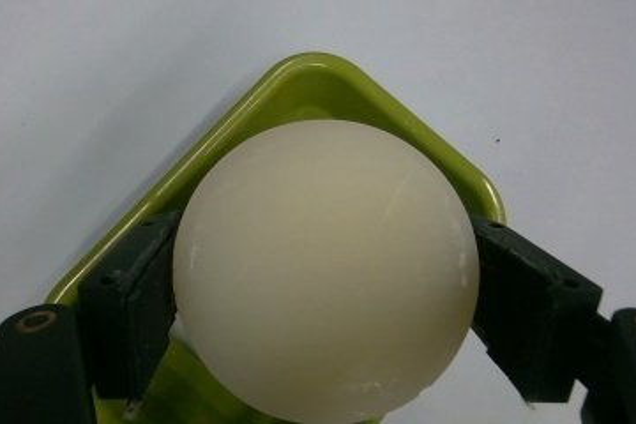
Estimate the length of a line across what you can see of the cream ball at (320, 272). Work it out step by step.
Actual span ≈ 6.3 cm
Edges: (174, 272), (477, 272)
Span in the image = 477 - 174 = 303 px
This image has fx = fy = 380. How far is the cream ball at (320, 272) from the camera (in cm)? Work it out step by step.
Distance = focal length × actual span / span in the image = 380 × 6.3 / 303 = 7.9 cm
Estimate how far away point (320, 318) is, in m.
0.075
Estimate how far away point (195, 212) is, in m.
0.081
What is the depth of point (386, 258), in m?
0.074
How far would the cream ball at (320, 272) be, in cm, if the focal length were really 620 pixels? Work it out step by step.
Distance = focal length × actual span / span in the image = 620 × 6.3 / 303 = 12.9 cm
